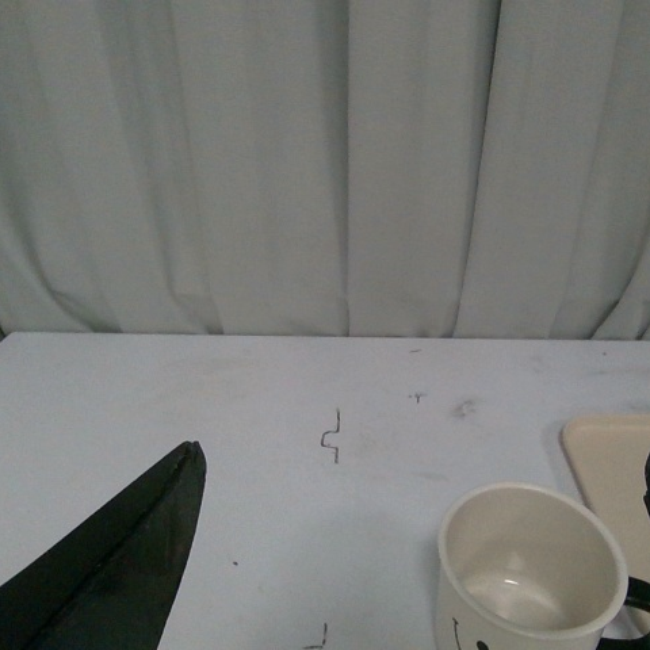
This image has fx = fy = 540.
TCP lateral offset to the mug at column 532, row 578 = Right 0.100 m
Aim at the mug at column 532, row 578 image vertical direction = Down
